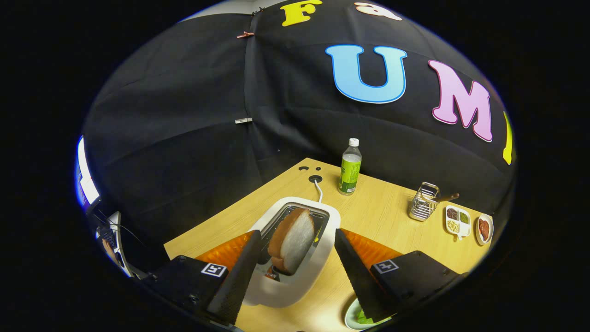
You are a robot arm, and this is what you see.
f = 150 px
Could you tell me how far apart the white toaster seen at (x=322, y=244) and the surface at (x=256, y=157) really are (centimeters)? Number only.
81.5
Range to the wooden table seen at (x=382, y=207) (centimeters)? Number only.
43.2
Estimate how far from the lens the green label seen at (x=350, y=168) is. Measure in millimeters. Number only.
449
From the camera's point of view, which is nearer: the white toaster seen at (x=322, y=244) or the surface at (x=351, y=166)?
white toaster seen at (x=322, y=244)
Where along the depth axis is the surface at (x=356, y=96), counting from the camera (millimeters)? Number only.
494
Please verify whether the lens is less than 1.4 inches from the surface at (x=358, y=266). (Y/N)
N
